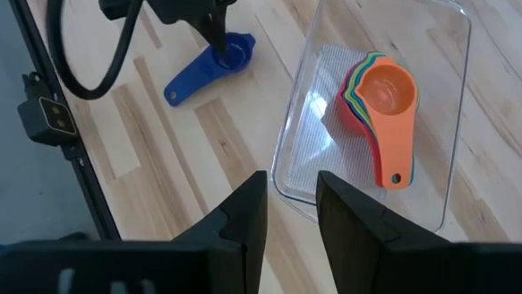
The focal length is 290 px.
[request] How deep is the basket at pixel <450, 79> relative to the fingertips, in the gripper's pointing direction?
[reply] That'd be 0.292 m.
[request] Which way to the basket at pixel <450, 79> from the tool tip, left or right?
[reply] My answer: right.
